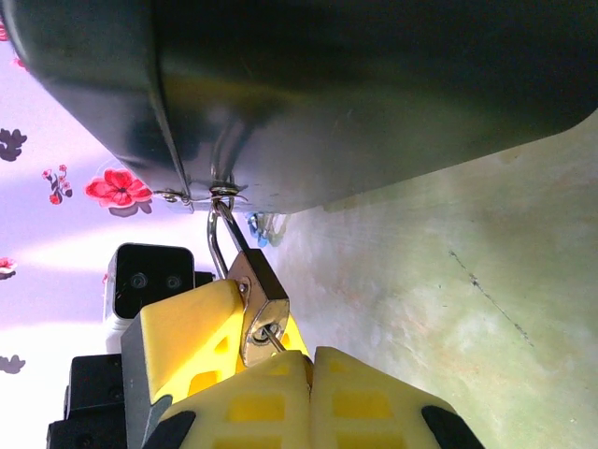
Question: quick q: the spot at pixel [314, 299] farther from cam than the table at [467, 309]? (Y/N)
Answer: Y

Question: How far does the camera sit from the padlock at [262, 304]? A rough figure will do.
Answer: Around 11 cm.

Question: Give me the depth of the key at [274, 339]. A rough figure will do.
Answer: Close to 11 cm.

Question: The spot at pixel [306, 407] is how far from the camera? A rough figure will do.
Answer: I'd estimate 6 cm.

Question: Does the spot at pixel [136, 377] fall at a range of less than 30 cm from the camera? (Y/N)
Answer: Y

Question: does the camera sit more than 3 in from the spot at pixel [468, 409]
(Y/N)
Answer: Y

